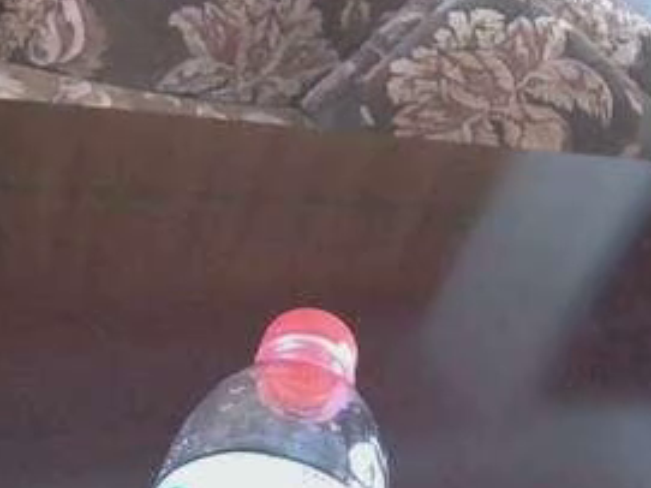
Comparing the spot at pixel <174, 179> with the spot at pixel <135, 258>, the object at greater depth is the spot at pixel <174, 179>.
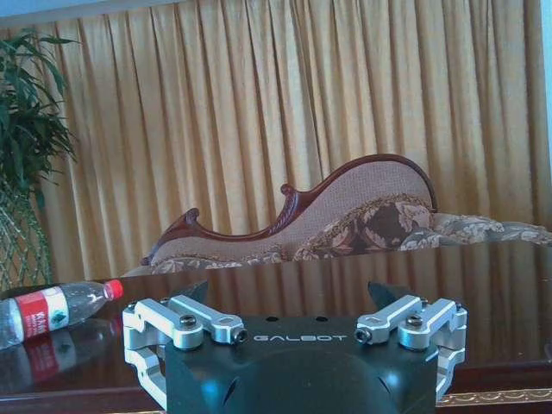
Comparing the spot at pixel <218, 16> with the bottle at pixel <52, 312>, the object at greater depth is the spot at pixel <218, 16>.
